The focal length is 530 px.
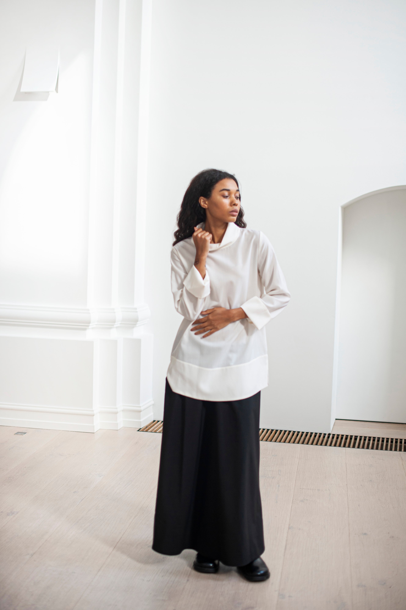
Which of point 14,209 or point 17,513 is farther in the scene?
point 14,209

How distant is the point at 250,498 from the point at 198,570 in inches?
14.3

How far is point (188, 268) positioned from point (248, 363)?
1.45 feet

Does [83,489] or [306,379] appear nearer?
[83,489]

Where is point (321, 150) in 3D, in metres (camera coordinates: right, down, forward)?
(0.86, -1.13, 3.87)

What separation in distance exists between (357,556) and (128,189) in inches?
114

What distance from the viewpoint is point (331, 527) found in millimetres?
2461

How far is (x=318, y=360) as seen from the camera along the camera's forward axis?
3949 mm

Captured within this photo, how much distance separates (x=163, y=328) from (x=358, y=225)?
1735 millimetres

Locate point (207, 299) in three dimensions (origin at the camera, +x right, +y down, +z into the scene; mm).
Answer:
(15, -20, 2025)

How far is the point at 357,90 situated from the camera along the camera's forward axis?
3801 mm

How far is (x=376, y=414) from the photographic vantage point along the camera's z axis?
4219 mm

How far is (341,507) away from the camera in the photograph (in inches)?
105

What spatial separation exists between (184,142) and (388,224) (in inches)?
66.9

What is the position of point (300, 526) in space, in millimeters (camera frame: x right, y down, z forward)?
(457, 1033, 2473)

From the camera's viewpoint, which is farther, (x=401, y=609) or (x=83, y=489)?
(x=83, y=489)

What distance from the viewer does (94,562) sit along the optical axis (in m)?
2.13

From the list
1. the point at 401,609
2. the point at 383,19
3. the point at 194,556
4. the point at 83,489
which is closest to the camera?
the point at 401,609

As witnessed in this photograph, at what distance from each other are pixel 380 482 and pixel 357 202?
2144 millimetres

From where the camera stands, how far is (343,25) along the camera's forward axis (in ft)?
12.5

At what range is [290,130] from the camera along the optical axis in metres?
3.91

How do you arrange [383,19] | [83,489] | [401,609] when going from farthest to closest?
[383,19]
[83,489]
[401,609]

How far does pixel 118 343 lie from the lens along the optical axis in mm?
3910
